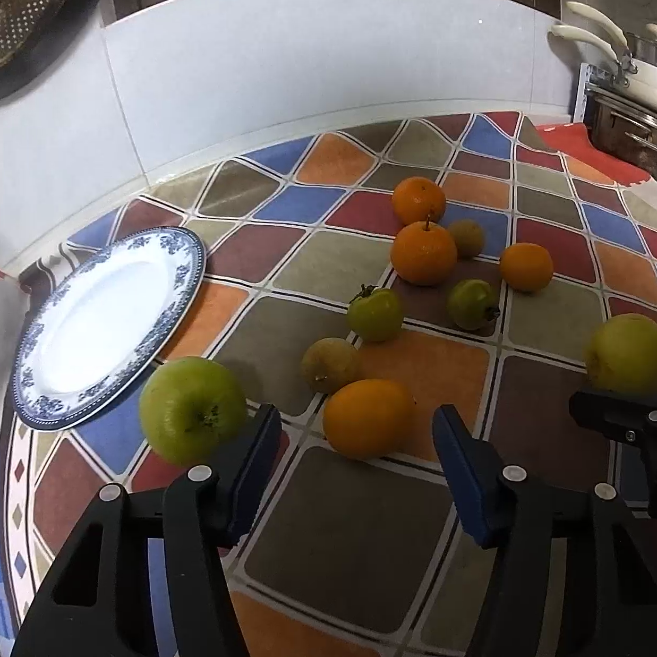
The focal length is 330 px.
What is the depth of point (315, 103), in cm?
30.7
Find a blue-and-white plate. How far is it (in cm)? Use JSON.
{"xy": [108, 320], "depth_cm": 20.8}
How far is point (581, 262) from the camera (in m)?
0.210
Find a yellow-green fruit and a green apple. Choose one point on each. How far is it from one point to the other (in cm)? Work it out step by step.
Yellow-green fruit: at (332, 360), depth ≈ 14.3 cm
Green apple: at (193, 408), depth ≈ 11.3 cm
Difference across the image ≈ 5.5 cm
Depth difference = 14.3 - 11.3 = 3.0 cm
Distance = √(difference across the image² + depth difference²) = √(5.5² + 3.0²) = 6.3 cm
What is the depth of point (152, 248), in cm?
25.6
